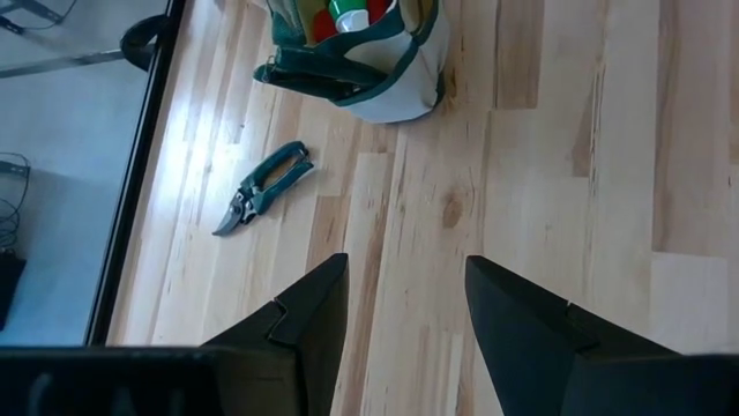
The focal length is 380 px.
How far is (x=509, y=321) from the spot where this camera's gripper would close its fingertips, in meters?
0.037

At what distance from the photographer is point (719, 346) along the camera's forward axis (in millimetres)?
252

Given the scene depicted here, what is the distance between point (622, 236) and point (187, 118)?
1.809ft

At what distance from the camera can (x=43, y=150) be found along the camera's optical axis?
2470 millimetres

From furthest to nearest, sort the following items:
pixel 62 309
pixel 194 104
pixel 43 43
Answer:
1. pixel 43 43
2. pixel 62 309
3. pixel 194 104

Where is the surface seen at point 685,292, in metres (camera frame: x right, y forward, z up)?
(0.225, 0.265, -0.059)

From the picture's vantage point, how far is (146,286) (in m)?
0.511

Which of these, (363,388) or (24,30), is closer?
(363,388)

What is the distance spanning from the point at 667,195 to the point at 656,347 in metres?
0.287

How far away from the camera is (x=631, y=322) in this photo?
0.903ft

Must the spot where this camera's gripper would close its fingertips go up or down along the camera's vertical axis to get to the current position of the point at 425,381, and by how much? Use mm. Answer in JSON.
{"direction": "down", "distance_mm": 133}

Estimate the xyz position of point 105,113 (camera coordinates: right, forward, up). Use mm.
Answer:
(-1618, 2247, 588)

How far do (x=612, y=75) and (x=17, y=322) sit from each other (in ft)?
10.033

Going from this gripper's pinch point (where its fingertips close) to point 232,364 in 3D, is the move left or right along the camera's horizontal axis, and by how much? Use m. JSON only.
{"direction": "left", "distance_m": 0.025}

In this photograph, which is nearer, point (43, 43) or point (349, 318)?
point (349, 318)

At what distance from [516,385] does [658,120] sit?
12.25 inches

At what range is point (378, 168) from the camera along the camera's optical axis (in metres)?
0.393

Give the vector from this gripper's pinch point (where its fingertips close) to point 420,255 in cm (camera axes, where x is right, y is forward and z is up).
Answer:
(3.6, 24.5, -2.4)

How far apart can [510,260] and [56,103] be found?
3.264 meters

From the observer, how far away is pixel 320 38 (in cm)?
33.8

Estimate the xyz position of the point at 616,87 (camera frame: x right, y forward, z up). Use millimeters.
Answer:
(205, 310, 103)

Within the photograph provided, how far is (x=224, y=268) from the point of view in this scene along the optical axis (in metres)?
0.457

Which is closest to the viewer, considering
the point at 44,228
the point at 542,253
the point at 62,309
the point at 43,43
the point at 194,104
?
the point at 542,253

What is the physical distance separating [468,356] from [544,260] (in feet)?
0.340

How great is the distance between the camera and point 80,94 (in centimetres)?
241.5

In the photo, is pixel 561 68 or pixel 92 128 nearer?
pixel 561 68

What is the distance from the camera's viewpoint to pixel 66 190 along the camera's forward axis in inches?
89.22
